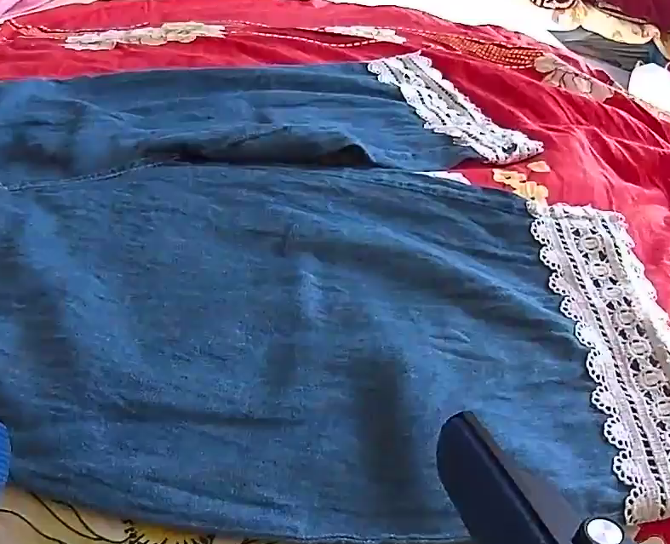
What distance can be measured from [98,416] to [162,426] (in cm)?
2.6

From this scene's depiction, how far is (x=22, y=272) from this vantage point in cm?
22.3

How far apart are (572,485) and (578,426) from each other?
0.107 ft

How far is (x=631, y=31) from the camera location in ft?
4.636

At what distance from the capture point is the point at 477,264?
11.04 inches

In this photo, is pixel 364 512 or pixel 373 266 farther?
pixel 373 266

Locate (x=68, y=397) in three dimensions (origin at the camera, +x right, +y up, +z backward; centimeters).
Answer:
(-10.4, -5.1, -18.4)

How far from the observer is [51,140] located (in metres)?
0.316

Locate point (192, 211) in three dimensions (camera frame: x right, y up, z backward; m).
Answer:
(-0.075, 0.033, -0.273)

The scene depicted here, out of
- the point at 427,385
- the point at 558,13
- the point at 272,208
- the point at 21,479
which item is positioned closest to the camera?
the point at 21,479

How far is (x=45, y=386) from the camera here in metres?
0.186

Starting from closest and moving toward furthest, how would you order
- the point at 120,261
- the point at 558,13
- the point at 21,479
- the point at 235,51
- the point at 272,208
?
the point at 21,479
the point at 120,261
the point at 272,208
the point at 235,51
the point at 558,13

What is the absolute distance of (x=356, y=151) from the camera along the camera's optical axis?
1.031 feet

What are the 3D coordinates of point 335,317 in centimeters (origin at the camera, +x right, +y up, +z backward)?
(0.0, -2.0, -23.5)

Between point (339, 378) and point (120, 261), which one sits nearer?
point (339, 378)

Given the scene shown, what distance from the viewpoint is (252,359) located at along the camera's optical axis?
0.701ft

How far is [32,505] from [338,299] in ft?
0.528

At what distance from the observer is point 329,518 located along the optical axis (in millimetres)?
175

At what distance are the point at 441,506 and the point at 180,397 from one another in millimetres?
108

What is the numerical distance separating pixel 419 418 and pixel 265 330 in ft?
0.250

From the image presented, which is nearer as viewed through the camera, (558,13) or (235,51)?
(235,51)

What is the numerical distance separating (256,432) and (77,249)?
0.136 m

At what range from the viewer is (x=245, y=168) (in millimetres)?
302
